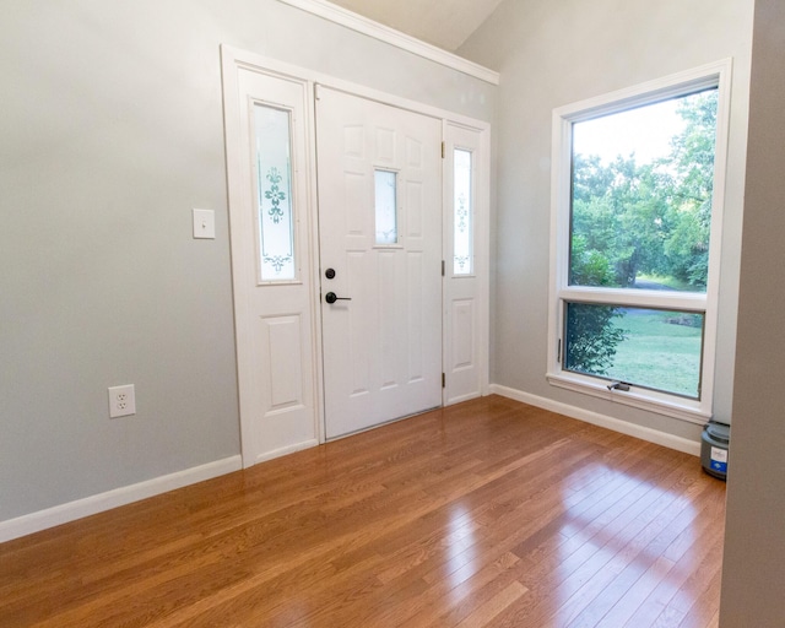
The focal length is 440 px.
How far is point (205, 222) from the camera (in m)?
2.174
